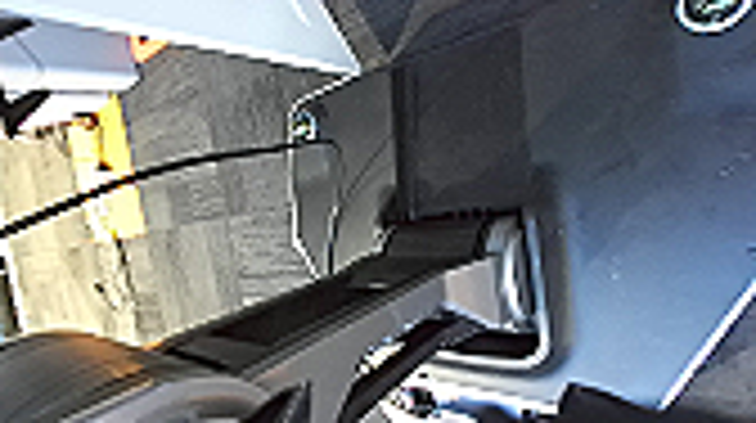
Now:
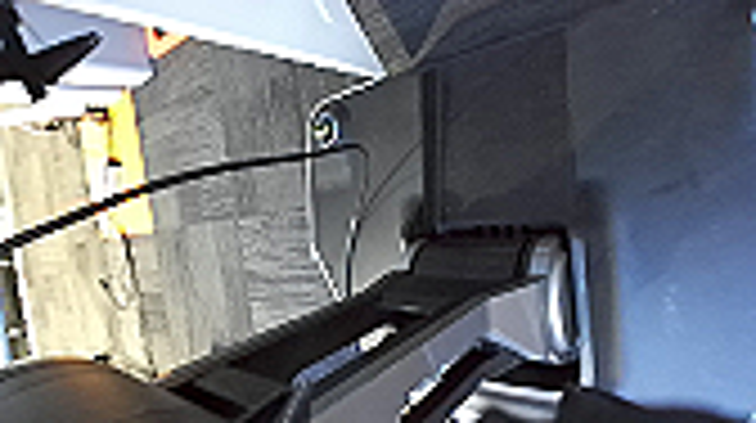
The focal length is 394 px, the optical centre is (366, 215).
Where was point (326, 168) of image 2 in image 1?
[306, 164]
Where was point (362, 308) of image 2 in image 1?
[334, 287]
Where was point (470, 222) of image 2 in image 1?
[440, 209]
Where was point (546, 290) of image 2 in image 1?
[501, 264]
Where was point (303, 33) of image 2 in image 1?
[280, 35]
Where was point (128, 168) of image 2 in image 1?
[118, 172]
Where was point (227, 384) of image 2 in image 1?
[205, 349]
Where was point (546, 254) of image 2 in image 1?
[502, 232]
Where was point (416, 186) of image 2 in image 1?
[389, 177]
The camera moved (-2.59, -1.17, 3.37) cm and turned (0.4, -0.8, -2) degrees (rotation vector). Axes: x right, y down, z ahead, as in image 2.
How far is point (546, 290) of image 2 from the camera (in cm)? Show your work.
In image 1: (501, 264)
Lens distortion: small
With the camera's turn undone = (501, 264) rotated by (-0.4, 0.8, 2) degrees = (505, 272)
Disparity in x = 505 - 546 = -41 px
Pixels from centre = 505 - 366 = 139 px
Depth = (focal length × move right - pixels from centre × move ahead) / disparity = (394 × (-2.59) - 139 × 3.37) / (-41) = (-1020.46 - 468.43) / (-41) = -1488.89 / (-41) = 36.3 cm
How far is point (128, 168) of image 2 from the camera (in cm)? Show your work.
In image 1: (118, 172)
Lens distortion: small
With the camera's turn undone = (118, 172) rotated by (-0.4, 0.8, 2) degrees = (127, 167)
Disparity in x = 127 - 128 = -1 px, too small to triangulate
Depth by eye ≈ 175.4 cm
